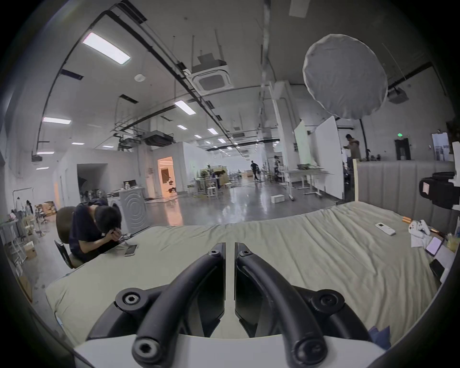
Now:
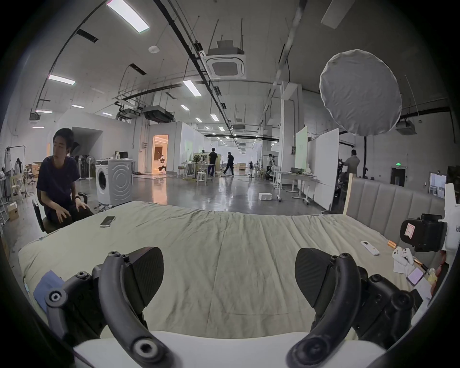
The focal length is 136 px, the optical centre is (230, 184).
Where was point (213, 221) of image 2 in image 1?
[231, 234]
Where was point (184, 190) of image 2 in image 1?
[197, 207]
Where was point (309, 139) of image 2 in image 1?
[308, 132]
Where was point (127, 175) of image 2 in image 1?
[140, 202]
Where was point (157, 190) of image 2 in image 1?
[171, 212]
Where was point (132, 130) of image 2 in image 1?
[136, 158]
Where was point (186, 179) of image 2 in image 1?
[197, 196]
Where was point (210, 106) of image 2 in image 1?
[206, 121]
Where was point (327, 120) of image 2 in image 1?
[322, 109]
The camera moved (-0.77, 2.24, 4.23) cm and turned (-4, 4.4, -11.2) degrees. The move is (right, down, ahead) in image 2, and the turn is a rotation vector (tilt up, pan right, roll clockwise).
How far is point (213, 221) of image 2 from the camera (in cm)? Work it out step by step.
Match in image 1: (231, 234)
Lens distortion: small
Corrected for the turn = (231, 234) rotated by (4, -4.4, 11.2) degrees = (212, 222)
Disparity in x = 212 − 213 = -1 px, too small to triangulate
Depth by eye ≈ 82.3 cm
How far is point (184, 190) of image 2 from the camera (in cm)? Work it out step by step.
Match in image 1: (197, 207)
Lens distortion: small
Corrected for the turn = (197, 207) rotated by (4, -4.4, 11.2) degrees = (183, 190)
Disparity in x = 183 − 184 = -1 px, too small to triangulate
Depth by eye ≈ 401.3 cm
